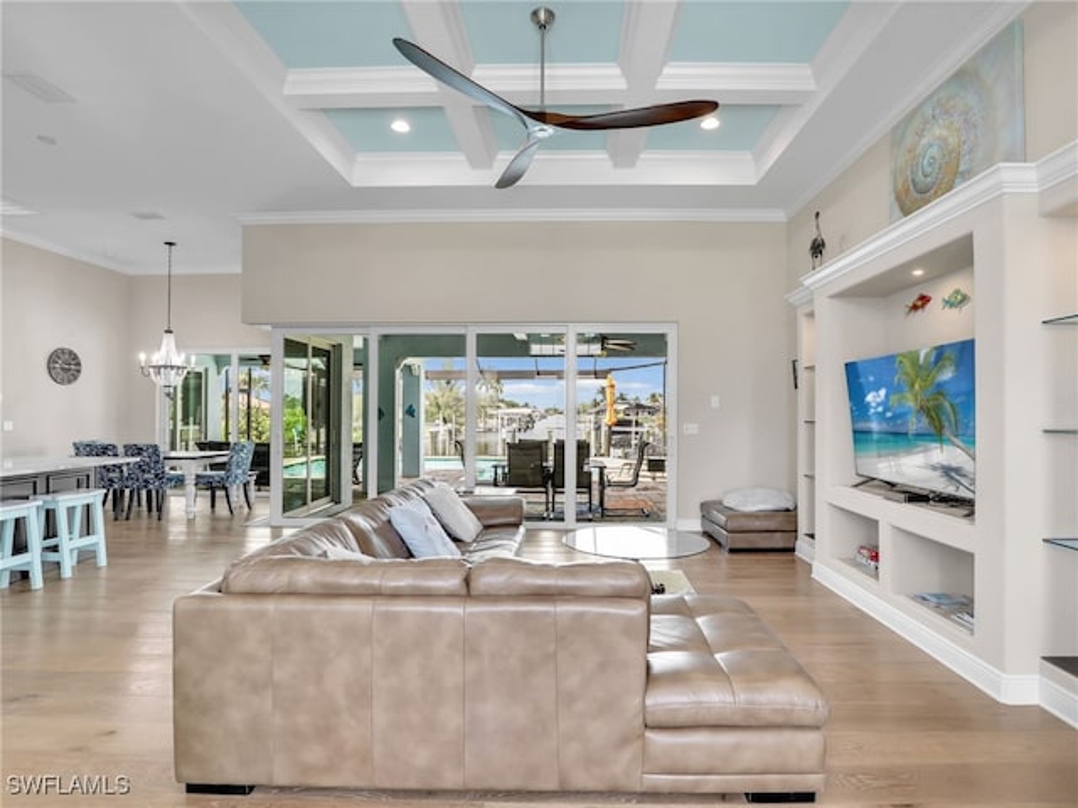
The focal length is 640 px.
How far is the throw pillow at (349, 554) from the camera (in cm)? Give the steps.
Endpoints: (324, 553), (371, 557)
Actual size ≈ 17.9 cm
Size in pixels = √((371 − 324)² + (557 − 553)²) = 47 px
Distance from the camera = focal length × actual size ÷ size in pixels = 640 × 17.9 ÷ 47 = 243.7 cm
